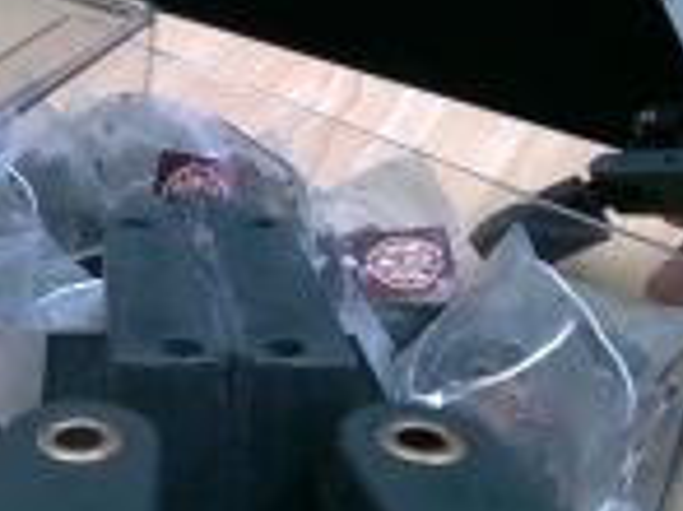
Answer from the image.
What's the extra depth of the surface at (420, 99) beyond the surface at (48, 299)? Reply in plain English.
Behind the surface at (48, 299), at a greater camera distance, sits the surface at (420, 99), by 284 millimetres.
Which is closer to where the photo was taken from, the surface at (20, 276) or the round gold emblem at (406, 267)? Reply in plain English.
Between the surface at (20, 276) and the round gold emblem at (406, 267), the lens is nearest to the surface at (20, 276).
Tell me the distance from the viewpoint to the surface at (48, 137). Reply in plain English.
The surface at (48, 137) sits 212 millimetres from the camera.
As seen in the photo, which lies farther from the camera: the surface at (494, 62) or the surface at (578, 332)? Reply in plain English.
Of the surface at (494, 62) and the surface at (578, 332), the more remote from the camera is the surface at (494, 62).
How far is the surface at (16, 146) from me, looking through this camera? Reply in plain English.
Along the camera's viewing axis, the surface at (16, 146) is 201 millimetres out.
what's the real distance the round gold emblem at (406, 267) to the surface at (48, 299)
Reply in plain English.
A string stretched from the round gold emblem at (406, 267) to the surface at (48, 299) would measure 81 millimetres.
